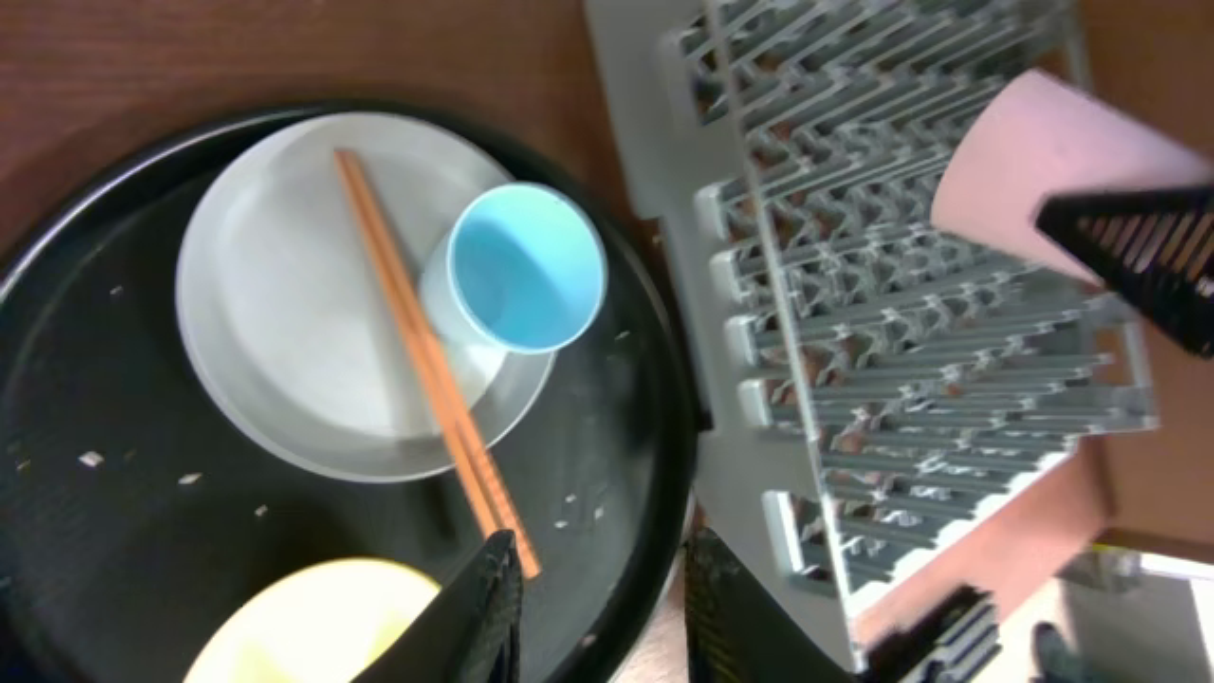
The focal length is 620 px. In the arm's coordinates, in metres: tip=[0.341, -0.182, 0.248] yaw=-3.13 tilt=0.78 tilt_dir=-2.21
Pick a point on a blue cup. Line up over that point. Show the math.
Blue cup: pixel (516, 268)
Going straight down, the gripper lands at: (355, 467)
Gap right in the picture ≈ 0.073 m
Gap up in the picture ≈ 0.105 m
Picture right, in the arm's axes = (cos(yaw), sin(yaw)) = (cos(-3.13), sin(-3.13)) = (-1.000, -0.012)
Picture up, in the arm's axes = (-sin(yaw), cos(yaw)) = (0.012, -1.000)
Move = gap right × picture right + gap up × picture up = 0.073 × (-1.000, -0.012) + 0.105 × (0.012, -1.000) = (-0.072, -0.106) m
New position = tip + move = (0.341, -0.182) + (-0.072, -0.106) = (0.269, -0.288) m
Distance to move = √((-0.072)² + (-0.106)²) = 0.128 m
Already lined up (within 0.02 m)? 0.128 ≥ 0.02, so no
